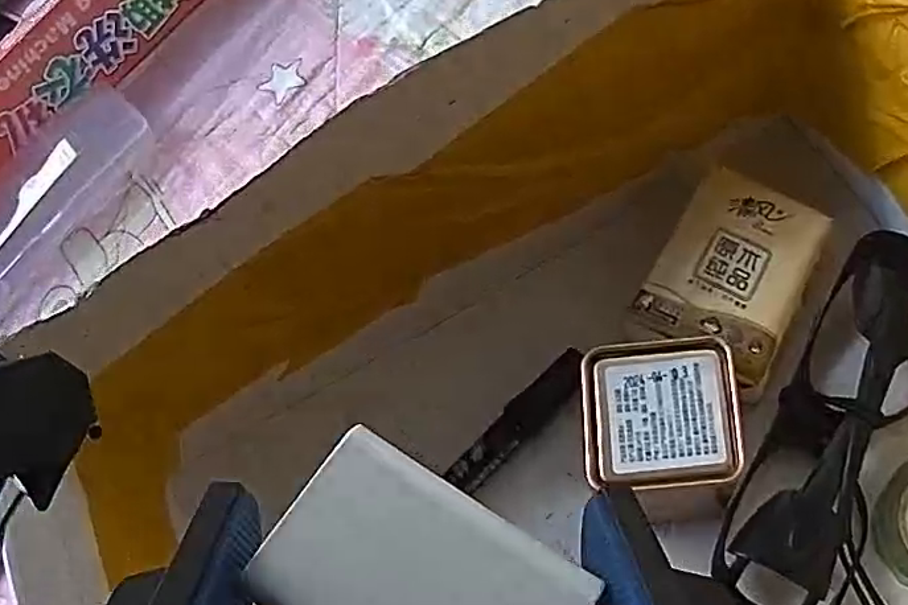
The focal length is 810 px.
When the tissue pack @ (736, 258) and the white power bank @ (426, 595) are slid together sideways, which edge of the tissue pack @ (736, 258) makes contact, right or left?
left

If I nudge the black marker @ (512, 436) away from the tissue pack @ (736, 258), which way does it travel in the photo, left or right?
left

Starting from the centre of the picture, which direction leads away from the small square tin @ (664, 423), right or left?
left

